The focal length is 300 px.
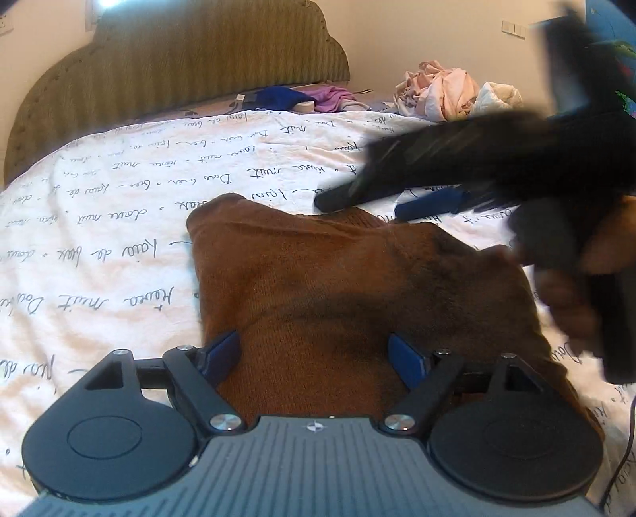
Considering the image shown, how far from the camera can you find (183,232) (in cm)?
25.5

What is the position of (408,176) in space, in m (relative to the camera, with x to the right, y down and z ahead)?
(0.039, -0.038, 0.114)

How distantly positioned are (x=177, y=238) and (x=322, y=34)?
6.063ft

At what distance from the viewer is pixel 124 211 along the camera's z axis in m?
0.273

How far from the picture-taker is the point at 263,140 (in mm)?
425

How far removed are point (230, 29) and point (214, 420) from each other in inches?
55.73

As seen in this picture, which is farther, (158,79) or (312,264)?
(158,79)

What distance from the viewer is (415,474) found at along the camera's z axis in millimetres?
45

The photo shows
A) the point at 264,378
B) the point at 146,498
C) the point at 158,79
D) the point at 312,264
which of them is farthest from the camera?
the point at 158,79

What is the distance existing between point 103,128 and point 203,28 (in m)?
0.562

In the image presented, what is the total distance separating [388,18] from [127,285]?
227.8 cm

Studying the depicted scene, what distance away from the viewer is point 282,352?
0.139 meters

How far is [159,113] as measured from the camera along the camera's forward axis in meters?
0.885

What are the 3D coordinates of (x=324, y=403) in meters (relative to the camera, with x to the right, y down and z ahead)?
(0.005, 0.061, 0.126)

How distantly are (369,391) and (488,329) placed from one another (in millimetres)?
73

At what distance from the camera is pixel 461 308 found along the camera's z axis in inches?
6.09

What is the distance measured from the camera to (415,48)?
151.8 centimetres

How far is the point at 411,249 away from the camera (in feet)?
0.652

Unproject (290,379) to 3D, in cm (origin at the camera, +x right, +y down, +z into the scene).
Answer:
(-1.1, 5.1, 13.2)

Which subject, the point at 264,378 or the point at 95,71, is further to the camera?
the point at 95,71

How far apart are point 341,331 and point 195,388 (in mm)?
89

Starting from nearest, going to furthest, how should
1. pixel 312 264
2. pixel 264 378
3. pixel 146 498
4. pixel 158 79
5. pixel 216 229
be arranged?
pixel 146 498
pixel 264 378
pixel 312 264
pixel 216 229
pixel 158 79

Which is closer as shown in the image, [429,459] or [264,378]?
[429,459]
